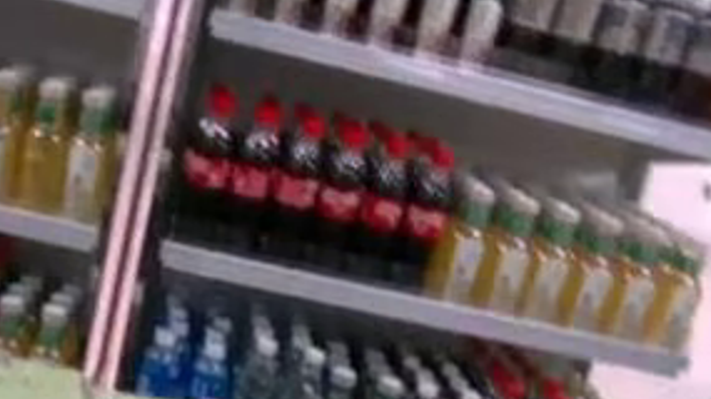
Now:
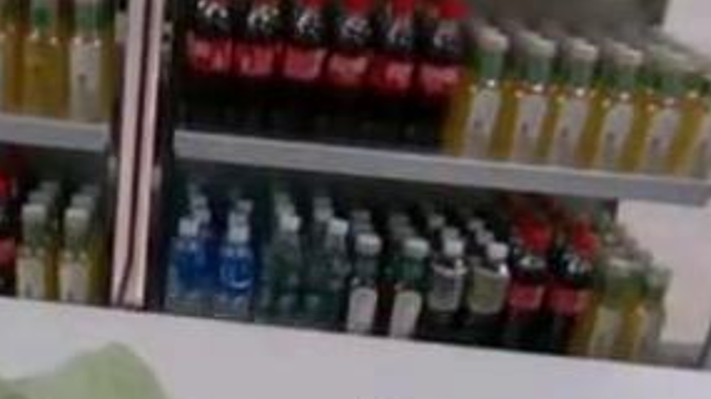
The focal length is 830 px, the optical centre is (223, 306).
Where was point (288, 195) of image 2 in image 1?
[267, 319]
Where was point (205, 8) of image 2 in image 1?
[207, 127]
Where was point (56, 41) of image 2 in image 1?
[57, 139]
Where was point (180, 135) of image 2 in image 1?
[168, 246]
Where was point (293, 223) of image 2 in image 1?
[270, 346]
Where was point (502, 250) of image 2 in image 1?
[475, 398]
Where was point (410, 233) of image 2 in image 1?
[385, 370]
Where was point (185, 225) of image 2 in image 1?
[162, 335]
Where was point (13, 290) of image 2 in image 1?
out of view
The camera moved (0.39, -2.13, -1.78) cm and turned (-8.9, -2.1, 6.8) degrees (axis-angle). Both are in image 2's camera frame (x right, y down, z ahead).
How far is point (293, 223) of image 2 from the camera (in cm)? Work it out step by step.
Match in image 1: (270, 346)
Lens distortion: small
With the camera's turn undone = (270, 346) rotated by (8.9, 2.1, -6.8) degrees = (298, 209)
Shift in y = 209 − 223 = -14 px
Pixels from centre = 209 − 306 = -97 px
Depth = (focal length × move down − pixels from centre × move ahead) ÷ shift = (830 × (-2.13) − (-97) × (-1.78)) ÷ (-14) = (-1767.9 − 172.66) ÷ (-14) = -1940.56 ÷ (-14) = 138.6 cm
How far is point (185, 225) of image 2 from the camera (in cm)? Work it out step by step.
Match in image 1: (162, 335)
Lens distortion: small
With the camera's turn undone = (162, 335) rotated by (8.9, 2.1, -6.8) degrees = (188, 211)
Shift in y = 211 − 225 = -14 px
Pixels from centre = 211 − 306 = -95 px
Depth = (focal length × move down − pixels from centre × move ahead) ÷ shift = (830 × (-2.13) − (-95) × (-1.78)) ÷ (-14) = (-1767.9 − 169.1) ÷ (-14) = -1937 ÷ (-14) = 138.4 cm
